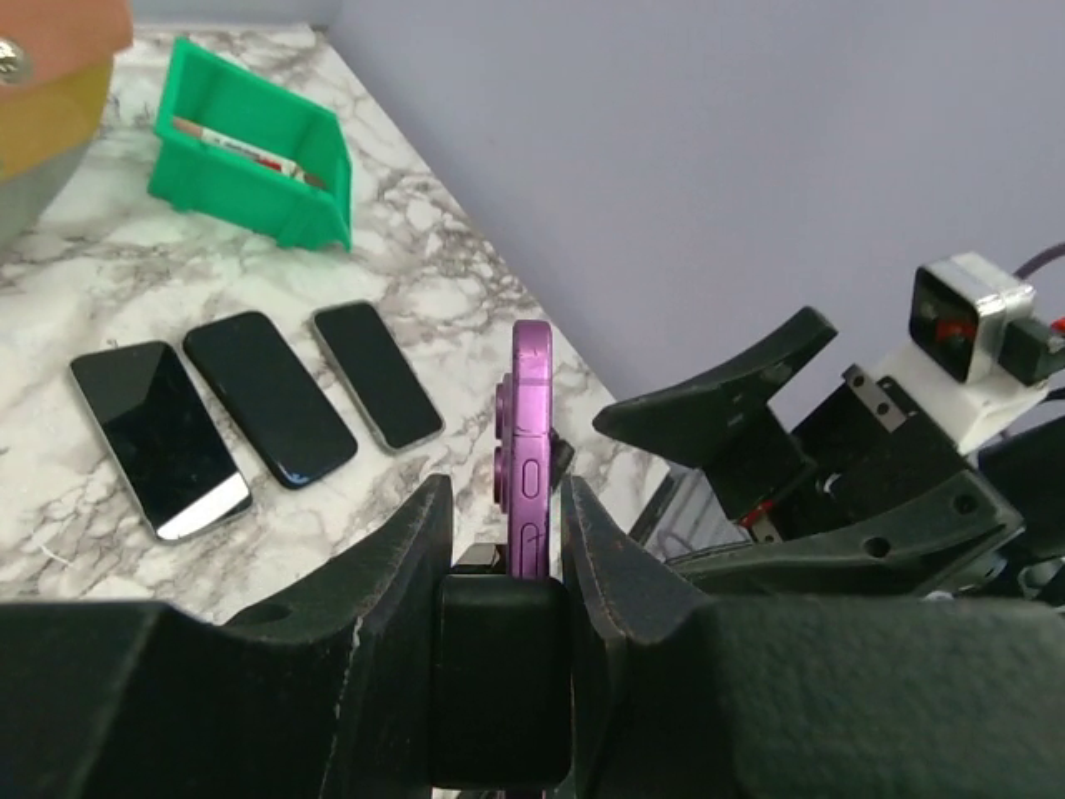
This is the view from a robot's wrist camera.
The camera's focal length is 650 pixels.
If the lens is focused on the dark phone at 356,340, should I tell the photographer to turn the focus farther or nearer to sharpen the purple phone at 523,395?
Nearer.
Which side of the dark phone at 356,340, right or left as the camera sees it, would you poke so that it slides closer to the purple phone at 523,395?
Left.
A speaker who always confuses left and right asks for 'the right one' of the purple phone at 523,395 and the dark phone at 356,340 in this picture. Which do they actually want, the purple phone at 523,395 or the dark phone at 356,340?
The dark phone.
